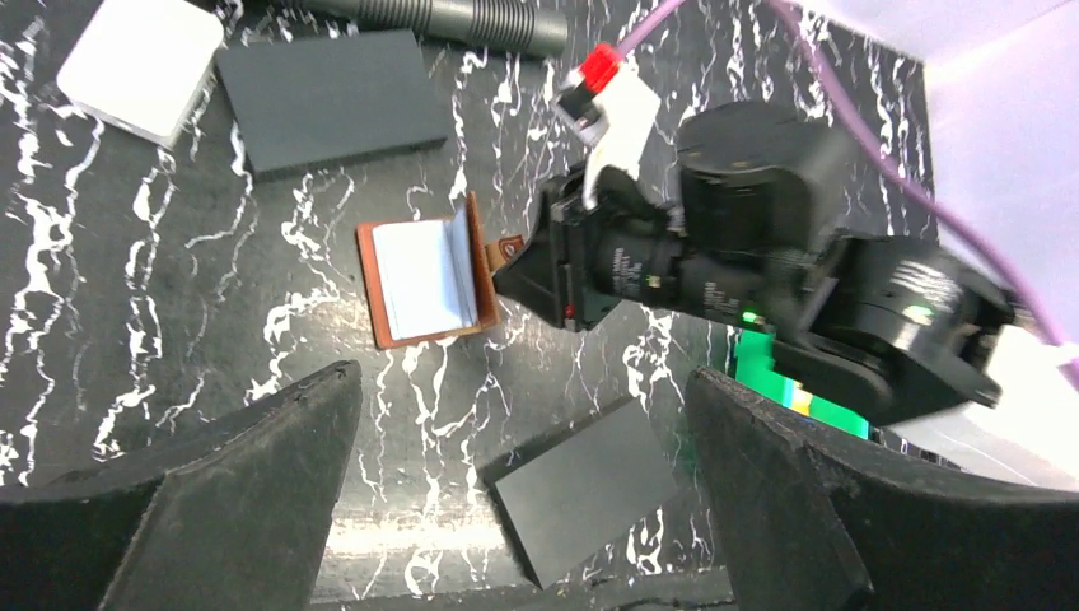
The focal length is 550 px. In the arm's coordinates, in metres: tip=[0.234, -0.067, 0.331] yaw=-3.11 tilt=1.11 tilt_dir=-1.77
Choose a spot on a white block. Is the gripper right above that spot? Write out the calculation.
White block: at (140, 68)
Going straight down, the gripper lands at: (359, 399)
Offset right in the picture ≈ -0.166 m
Offset up in the picture ≈ 0.229 m
Picture right, in the arm's axes = (cos(yaw), sin(yaw)) = (cos(-3.11), sin(-3.11)) = (-1.000, -0.032)
Picture up, in the arm's axes = (-sin(yaw), cos(yaw)) = (0.032, -1.000)
Move = offset right × picture right + offset up × picture up = -0.166 × (-1.000, -0.032) + 0.229 × (0.032, -1.000) = (0.173, -0.224) m
Goal = tip + move = (0.234, -0.067) + (0.173, -0.224) = (0.407, -0.291) m
Distance to move = √(0.173² + (-0.224)²) = 0.283 m
Lined up (within 0.02 m)? 0.283 ≥ 0.02, so no
